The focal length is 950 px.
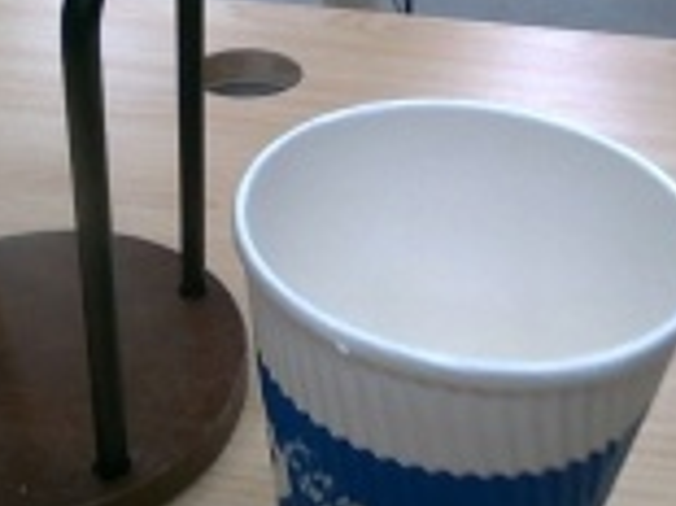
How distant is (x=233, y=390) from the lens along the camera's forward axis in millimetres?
235

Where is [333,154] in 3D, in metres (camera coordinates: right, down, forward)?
(-0.001, -0.019, 0.182)

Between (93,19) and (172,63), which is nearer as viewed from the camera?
(93,19)

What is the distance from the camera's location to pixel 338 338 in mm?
131

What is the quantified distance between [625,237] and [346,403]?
68 millimetres

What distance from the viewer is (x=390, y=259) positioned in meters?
0.200

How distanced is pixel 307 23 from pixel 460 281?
27.9cm

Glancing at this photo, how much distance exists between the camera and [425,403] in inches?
5.23

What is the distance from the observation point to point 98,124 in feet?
0.538

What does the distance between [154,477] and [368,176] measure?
83 mm

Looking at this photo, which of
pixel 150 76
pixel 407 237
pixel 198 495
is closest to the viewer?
pixel 407 237

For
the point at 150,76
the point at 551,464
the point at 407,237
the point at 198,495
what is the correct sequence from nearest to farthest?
the point at 551,464 → the point at 407,237 → the point at 198,495 → the point at 150,76

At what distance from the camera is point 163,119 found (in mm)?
369

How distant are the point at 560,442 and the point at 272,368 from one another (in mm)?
45

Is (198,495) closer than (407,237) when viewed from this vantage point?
No

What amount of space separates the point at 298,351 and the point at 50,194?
0.207 metres

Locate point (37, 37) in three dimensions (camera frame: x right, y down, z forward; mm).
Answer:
(-139, -100, 429)

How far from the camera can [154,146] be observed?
1.155 ft

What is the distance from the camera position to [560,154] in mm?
184

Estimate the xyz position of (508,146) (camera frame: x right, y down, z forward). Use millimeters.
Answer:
(34, -22, 189)

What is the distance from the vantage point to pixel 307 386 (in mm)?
145

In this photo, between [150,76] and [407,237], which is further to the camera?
[150,76]

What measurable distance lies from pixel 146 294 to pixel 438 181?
0.339ft
